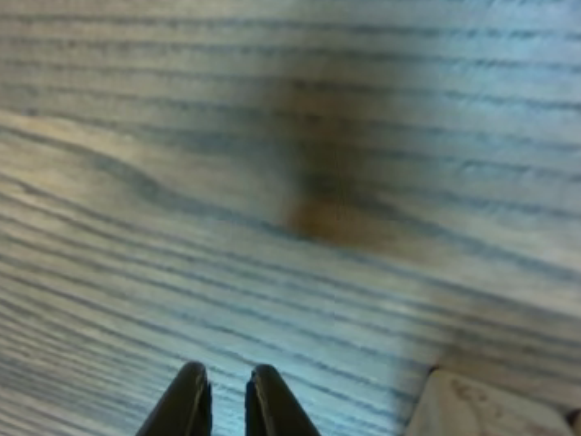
**what is distance of pixel column 503, row 327 to the camera
Roughly is fine.**
13 cm

**How far is pixel column 170, row 374 located from pixel column 503, row 327? Roughly is fine.**
8 cm

**For this image, determine the depth of pixel column 563, row 110. Roughly is fine.**
12 cm

**Pixel column 168, row 409 or pixel column 110, row 312: which one is nearer the camera?**
Pixel column 168, row 409

**What depth does the camera see pixel column 43, row 66 at? Roughly is fine.**
13 cm

**dist pixel column 168, row 409 to pixel column 43, row 66? Roughly is fine.**
10 cm

